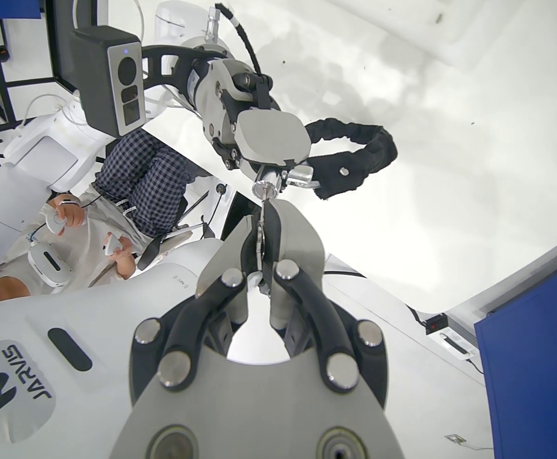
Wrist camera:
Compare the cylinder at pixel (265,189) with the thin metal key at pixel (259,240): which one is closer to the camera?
I'd say the thin metal key.
